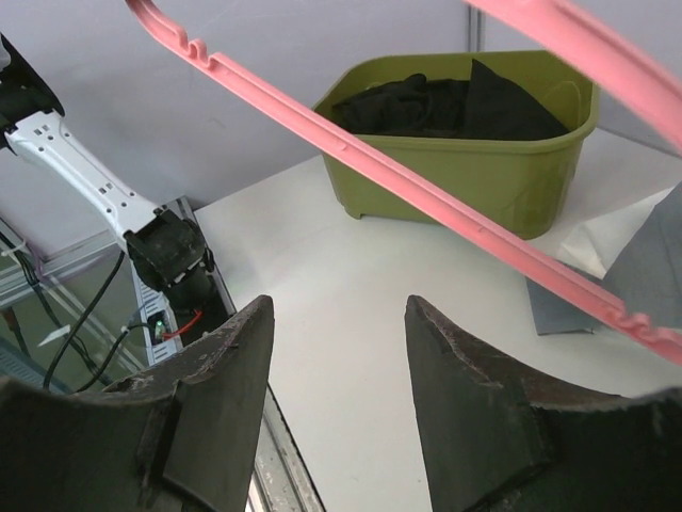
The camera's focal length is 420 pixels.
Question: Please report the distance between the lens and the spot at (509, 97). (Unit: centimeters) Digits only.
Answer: 57

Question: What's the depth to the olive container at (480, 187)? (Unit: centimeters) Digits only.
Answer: 53

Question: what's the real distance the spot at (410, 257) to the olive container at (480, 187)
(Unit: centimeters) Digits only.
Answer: 14

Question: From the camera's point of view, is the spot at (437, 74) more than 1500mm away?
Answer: no

